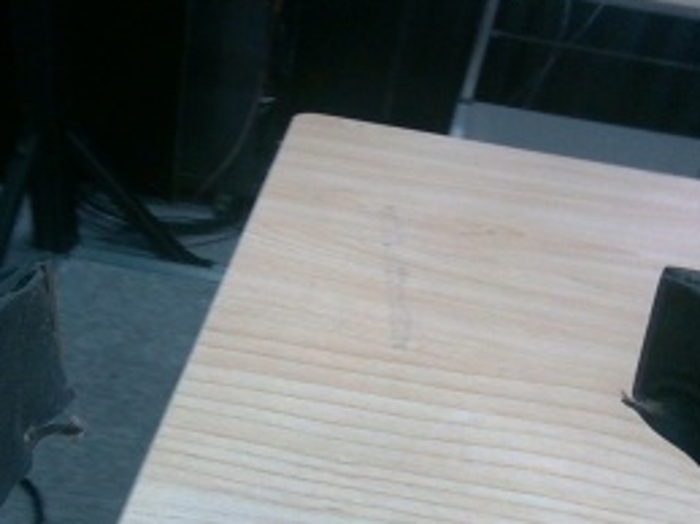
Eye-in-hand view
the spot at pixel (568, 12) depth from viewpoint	1.86 m
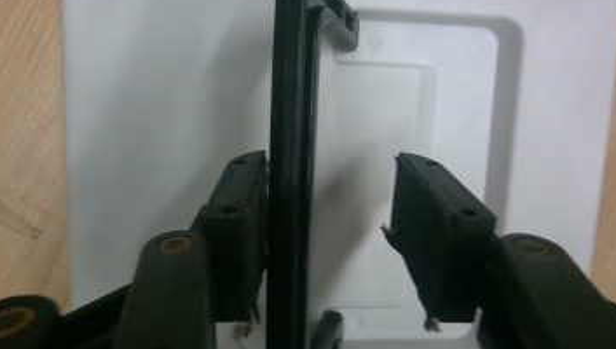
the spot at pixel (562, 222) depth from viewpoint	0.15 m
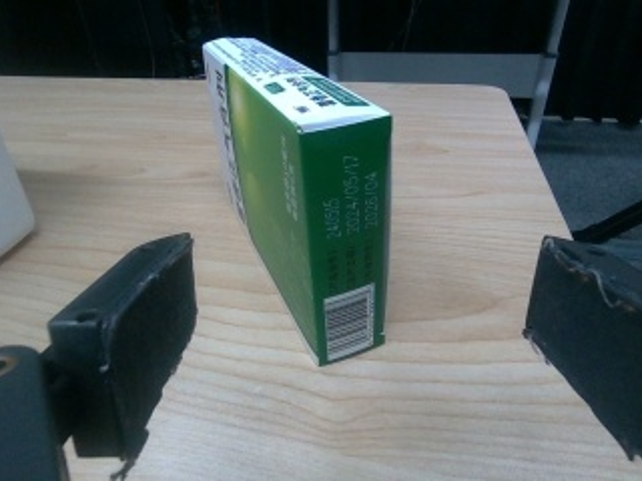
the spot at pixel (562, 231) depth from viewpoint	0.23 m
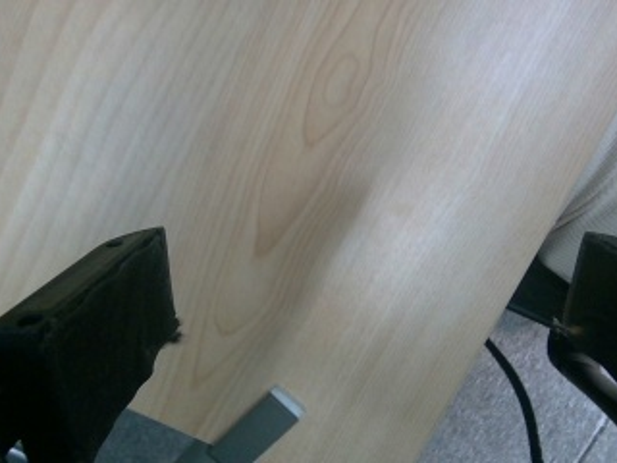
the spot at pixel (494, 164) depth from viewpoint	0.20 m
